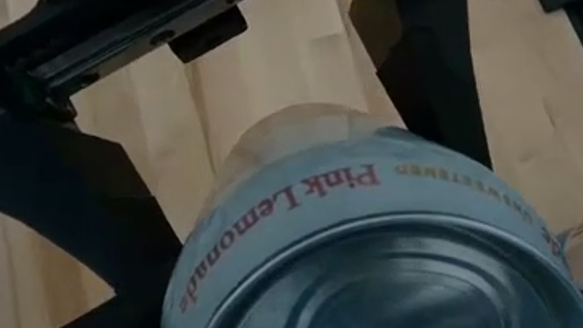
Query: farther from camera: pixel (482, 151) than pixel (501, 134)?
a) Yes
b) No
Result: b
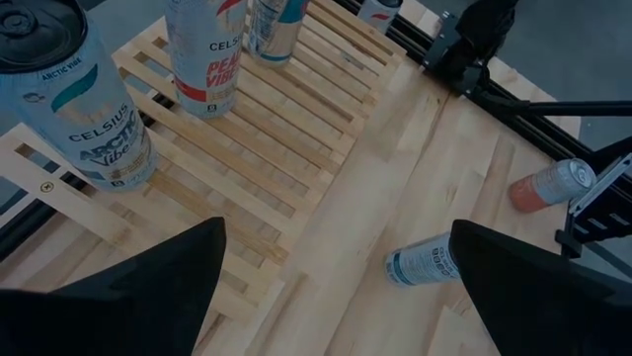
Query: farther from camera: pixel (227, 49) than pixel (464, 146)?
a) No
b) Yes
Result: a
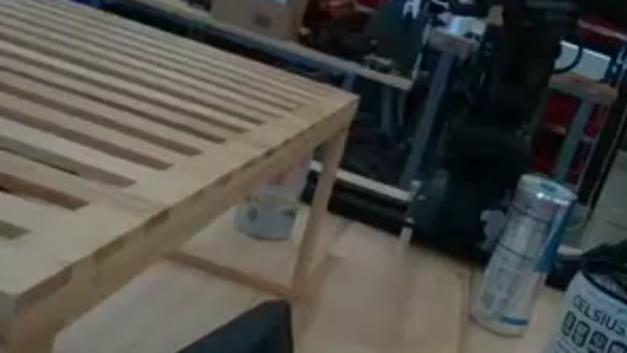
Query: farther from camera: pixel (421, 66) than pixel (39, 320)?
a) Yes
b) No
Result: a
